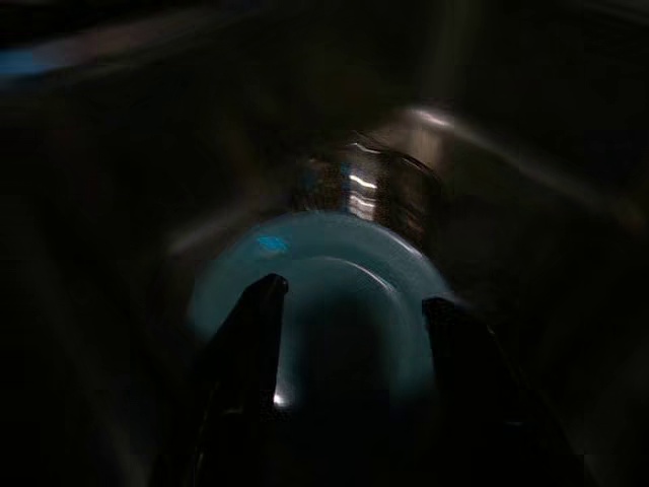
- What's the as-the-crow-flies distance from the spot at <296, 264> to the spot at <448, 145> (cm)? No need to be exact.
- 30 cm.
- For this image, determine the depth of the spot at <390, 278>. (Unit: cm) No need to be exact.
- 33 cm.
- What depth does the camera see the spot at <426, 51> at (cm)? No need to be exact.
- 49 cm.
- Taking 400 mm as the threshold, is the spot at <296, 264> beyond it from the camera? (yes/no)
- No.
